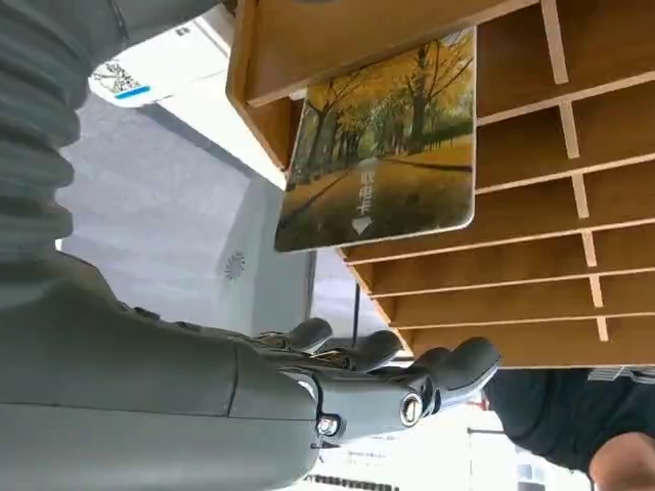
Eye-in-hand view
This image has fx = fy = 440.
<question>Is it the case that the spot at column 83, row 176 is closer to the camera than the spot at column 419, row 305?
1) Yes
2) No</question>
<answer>2</answer>
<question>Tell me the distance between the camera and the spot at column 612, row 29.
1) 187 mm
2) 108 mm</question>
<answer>2</answer>
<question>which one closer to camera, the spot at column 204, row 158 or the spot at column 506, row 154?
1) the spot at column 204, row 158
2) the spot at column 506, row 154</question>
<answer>2</answer>
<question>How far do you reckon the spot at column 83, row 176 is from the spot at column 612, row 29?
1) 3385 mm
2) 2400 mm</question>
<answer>2</answer>
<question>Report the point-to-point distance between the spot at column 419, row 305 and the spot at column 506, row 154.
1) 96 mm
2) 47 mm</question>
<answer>1</answer>
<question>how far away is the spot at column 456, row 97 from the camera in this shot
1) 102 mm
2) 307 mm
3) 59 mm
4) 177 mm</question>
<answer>1</answer>
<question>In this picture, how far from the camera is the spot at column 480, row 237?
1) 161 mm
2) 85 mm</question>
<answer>1</answer>
